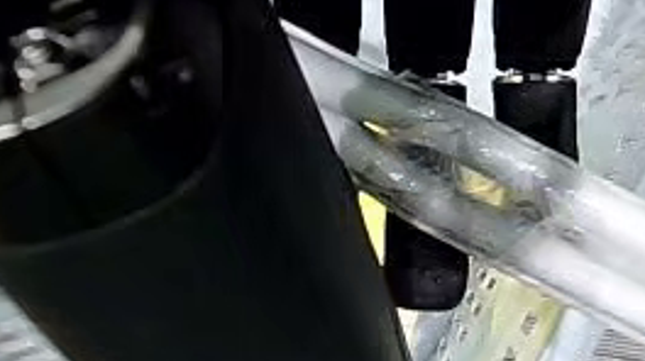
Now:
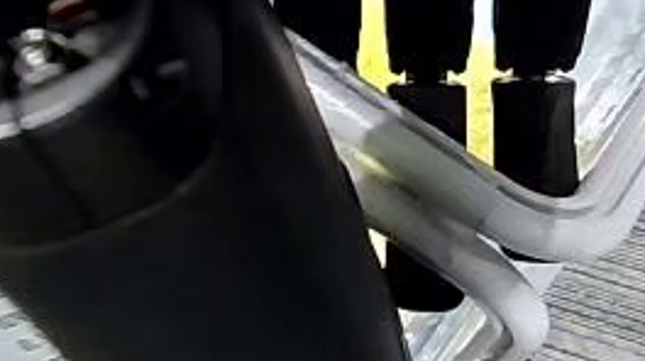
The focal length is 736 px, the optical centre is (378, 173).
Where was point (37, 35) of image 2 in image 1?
on the gripper
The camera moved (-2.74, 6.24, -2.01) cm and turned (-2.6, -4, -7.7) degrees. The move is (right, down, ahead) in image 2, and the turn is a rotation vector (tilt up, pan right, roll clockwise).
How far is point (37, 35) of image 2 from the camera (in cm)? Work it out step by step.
In image 1: it moves with the camera, so can't triangulate
Depth ≈ 5.5 cm
